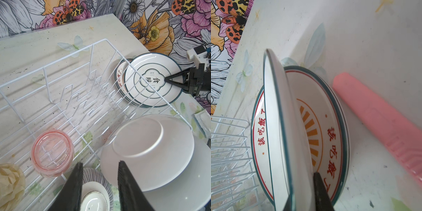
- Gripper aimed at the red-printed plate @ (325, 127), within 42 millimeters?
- yep
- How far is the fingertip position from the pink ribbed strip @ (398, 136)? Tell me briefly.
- 84 millimeters, roughly.
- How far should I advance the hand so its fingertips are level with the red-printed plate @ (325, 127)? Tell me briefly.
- About 55 millimeters, forward only.
